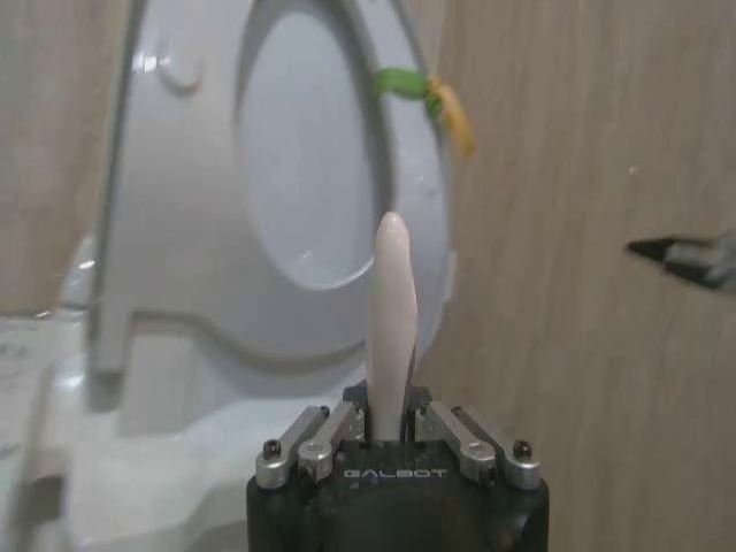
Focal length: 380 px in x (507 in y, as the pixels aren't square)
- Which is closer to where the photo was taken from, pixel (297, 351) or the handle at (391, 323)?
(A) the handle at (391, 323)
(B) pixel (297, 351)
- (A)
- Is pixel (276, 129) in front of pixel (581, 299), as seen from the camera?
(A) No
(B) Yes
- (B)
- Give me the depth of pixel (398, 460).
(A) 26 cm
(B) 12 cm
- (B)
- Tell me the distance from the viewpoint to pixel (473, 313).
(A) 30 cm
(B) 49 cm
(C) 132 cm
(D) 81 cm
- (D)
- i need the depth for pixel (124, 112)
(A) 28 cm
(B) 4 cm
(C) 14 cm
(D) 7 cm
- (A)
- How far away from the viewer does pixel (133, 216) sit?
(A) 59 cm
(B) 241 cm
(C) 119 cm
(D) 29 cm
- (D)
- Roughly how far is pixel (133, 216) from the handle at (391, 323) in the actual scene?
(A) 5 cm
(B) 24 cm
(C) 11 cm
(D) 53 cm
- (B)
